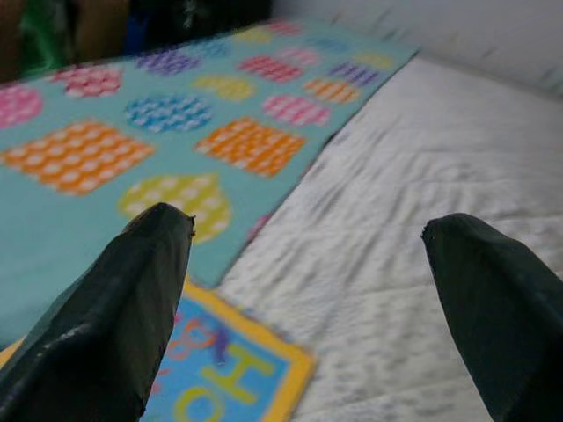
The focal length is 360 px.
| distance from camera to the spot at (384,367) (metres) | 0.30 |
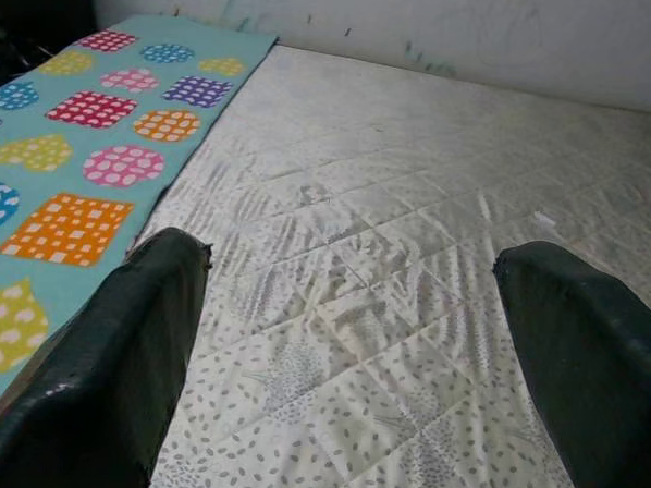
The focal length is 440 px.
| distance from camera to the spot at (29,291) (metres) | 0.52 |
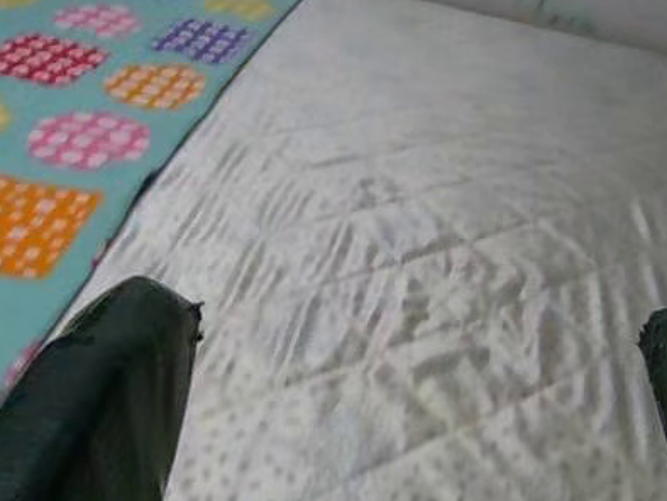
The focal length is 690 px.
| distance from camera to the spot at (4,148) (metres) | 0.74 |
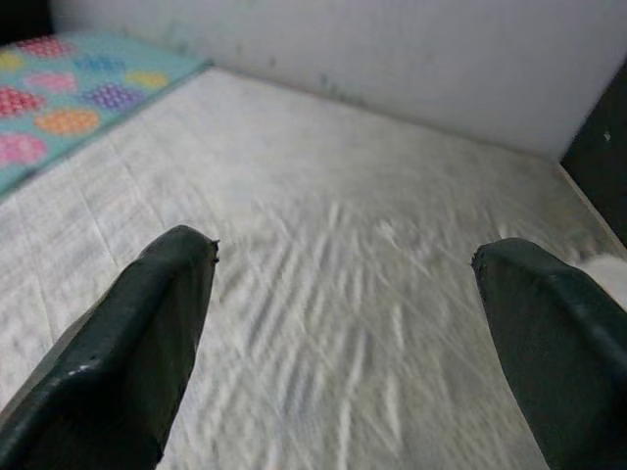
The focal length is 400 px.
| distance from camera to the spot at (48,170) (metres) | 0.72 |
